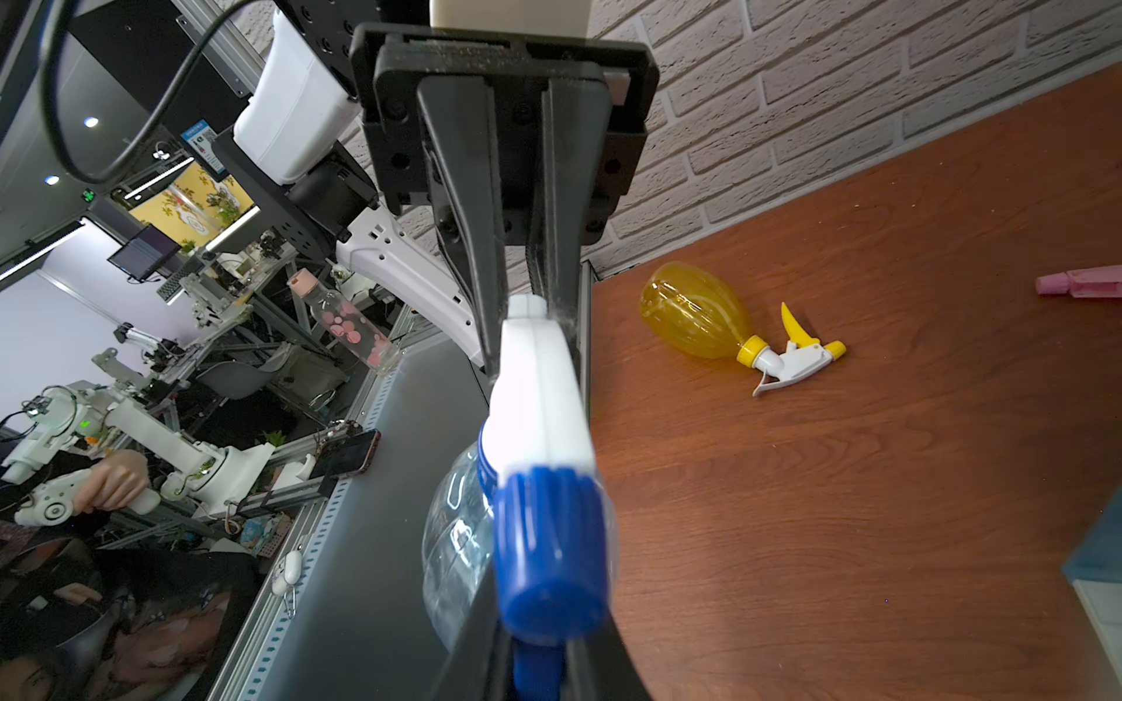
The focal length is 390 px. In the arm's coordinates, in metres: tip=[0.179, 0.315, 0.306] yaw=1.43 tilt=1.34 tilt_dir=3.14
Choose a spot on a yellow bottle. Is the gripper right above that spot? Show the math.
Yellow bottle: pixel (691, 310)
Spot straight below the gripper: below the image
Error right in the image ≈ 0.063 m
Error up in the image ≈ 0.318 m
Image right, in the arm's axes = (cos(yaw), sin(yaw)) = (cos(1.43), sin(1.43)) = (0.140, 0.990)
Image up, in the arm's axes = (-sin(yaw), cos(yaw)) = (-0.990, 0.140)
Move = error right × image right + error up × image up = 0.063 × (0.140, 0.990) + 0.318 × (-0.990, 0.140) = (-0.306, 0.107) m
Target = tip + move = (0.179, 0.315) + (-0.306, 0.107) = (-0.127, 0.422) m
Distance to move = √((-0.306)² + 0.107²) = 0.324 m
Lined up (within 0.02 m)? 0.324 ≥ 0.02, so no
